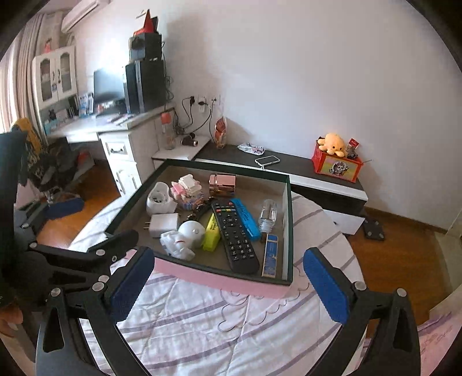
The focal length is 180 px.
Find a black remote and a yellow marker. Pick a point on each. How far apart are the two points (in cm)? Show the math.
Black remote: pixel (234, 237), depth ≈ 26.8 cm
Yellow marker: pixel (212, 232), depth ≈ 27.6 cm
Offset in the image plane ≈ 3.5 cm
Depth offset = 27.6 - 26.8 = 0.8 cm
Distance = √(offset in the image plane² + depth offset²) = √(3.5² + 0.8²) = 3.6 cm
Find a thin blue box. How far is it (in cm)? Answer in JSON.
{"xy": [270, 254], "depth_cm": 25.1}
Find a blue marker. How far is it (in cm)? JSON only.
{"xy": [245, 218], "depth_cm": 30.6}
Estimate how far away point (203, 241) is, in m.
0.263
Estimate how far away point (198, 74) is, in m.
1.020
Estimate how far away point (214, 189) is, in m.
0.348
